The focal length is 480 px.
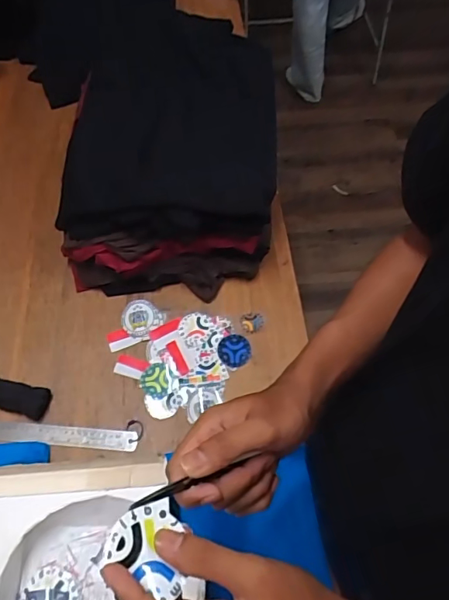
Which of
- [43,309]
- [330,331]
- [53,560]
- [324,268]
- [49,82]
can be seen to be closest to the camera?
[330,331]

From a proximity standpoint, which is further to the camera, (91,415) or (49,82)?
(49,82)

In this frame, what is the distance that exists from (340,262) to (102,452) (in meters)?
1.262

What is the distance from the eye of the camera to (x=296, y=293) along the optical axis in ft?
2.801

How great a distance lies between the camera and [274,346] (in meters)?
0.804

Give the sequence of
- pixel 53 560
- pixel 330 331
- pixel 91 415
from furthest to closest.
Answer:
pixel 91 415 > pixel 53 560 > pixel 330 331

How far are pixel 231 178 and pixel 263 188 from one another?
0.103 m

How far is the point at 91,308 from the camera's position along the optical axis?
2.743ft

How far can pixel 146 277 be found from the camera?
0.832 meters

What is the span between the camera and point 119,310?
0.835 metres

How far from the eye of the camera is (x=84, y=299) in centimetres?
84.2

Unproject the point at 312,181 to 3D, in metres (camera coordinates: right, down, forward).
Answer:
(0.363, -0.493, 1.977)

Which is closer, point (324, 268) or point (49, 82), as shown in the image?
point (49, 82)

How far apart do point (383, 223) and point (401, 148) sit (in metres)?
0.447

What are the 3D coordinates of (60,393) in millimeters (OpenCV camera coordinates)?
(-259, 145, 763)

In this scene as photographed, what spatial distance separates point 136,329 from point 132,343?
0.080ft

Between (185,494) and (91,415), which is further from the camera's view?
(91,415)

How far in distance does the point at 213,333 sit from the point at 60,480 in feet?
1.121

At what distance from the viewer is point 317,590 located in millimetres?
305

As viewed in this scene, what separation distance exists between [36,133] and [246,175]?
0.493 metres

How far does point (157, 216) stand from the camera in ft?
2.428

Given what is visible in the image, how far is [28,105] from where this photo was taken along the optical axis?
1.034 metres

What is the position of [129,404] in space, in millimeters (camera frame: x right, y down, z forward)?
(-149, 163, 762)
